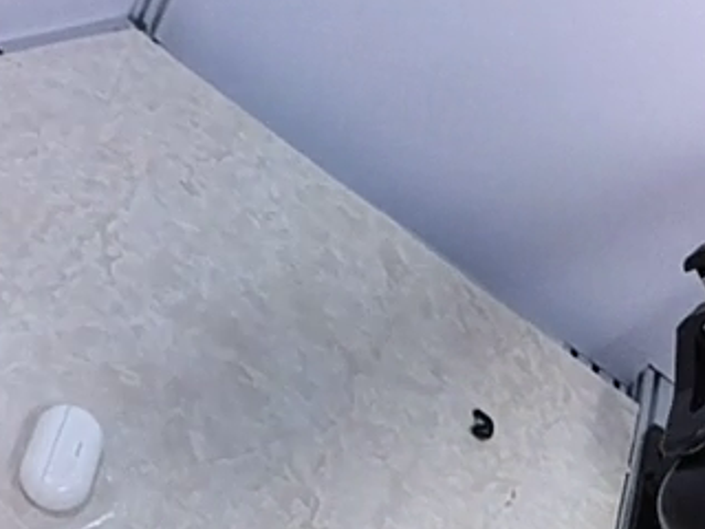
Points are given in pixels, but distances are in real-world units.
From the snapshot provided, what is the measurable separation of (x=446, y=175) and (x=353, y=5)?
214 millimetres

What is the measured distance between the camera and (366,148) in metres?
0.880

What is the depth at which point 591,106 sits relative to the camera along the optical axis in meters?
0.759

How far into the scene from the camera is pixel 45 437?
0.399 metres

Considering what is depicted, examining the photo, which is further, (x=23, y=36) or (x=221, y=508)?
(x=23, y=36)

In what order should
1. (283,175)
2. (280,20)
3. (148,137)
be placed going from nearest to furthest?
(148,137) < (283,175) < (280,20)

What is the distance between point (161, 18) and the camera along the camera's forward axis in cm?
92.9

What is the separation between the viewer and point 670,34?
2.293 feet

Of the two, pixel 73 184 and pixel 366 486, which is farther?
pixel 73 184

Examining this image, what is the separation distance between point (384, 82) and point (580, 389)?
38.9 centimetres

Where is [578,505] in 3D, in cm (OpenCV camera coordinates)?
(18.1, 19.9, 59.8)

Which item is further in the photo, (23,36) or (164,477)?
(23,36)

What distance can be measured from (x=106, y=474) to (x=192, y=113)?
17.55 inches

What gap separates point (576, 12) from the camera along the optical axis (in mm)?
730

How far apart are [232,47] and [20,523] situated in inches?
26.01

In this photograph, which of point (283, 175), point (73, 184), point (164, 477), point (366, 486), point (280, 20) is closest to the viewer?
point (164, 477)

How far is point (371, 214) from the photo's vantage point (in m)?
0.794

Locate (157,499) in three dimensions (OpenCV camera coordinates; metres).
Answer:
(-0.114, 0.136, 0.430)

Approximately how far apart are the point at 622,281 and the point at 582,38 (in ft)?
0.872

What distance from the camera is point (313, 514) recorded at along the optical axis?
0.475m

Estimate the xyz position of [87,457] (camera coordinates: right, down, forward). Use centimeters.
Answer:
(-14.6, 10.5, 40.2)

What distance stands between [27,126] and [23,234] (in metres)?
0.140

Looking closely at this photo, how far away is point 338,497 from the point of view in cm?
49.6
